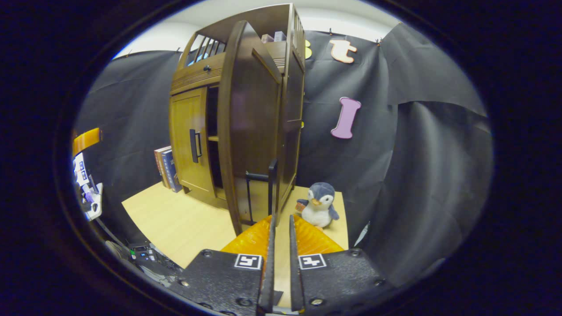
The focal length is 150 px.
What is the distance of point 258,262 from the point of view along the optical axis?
0.179 ft

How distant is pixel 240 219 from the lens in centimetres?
15.0

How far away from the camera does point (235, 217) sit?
14.3cm

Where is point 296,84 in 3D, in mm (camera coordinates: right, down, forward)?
(53, -297, 436)

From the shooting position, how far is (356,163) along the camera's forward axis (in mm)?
858

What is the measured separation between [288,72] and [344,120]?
1.967ft

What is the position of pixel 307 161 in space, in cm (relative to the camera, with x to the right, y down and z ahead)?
(17.8, 2.5, 95.0)

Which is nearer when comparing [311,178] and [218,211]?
[218,211]

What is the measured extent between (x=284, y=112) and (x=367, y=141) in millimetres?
708

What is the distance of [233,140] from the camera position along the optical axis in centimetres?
13.0

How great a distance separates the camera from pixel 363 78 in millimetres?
668

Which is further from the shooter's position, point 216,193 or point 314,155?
point 314,155

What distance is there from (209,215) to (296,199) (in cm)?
45.5

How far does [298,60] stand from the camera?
0.391 metres

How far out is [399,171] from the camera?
1.852 ft

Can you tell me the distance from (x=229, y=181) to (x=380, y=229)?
90.3 centimetres

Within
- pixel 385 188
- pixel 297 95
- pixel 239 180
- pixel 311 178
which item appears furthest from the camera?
pixel 311 178

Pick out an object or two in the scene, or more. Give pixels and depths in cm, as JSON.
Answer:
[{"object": "light wooden tabletop", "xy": [175, 220], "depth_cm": 45.2}, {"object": "plush penguin", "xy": [318, 204], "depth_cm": 45.6}]
